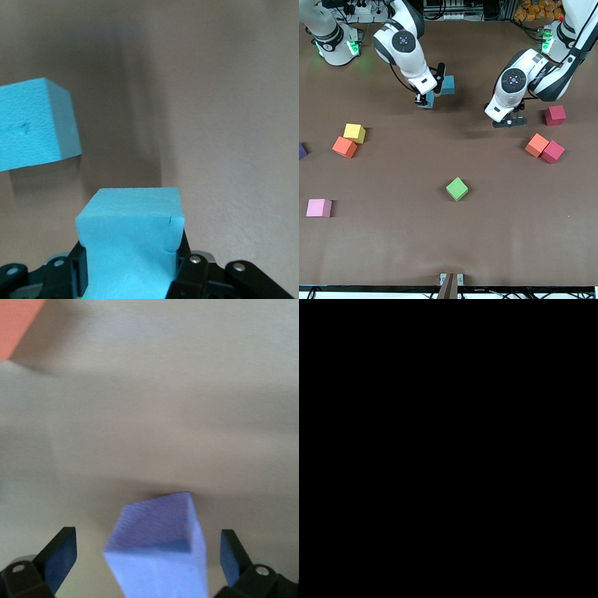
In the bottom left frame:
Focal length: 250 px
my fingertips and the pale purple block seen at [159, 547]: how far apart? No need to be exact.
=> 1 cm.
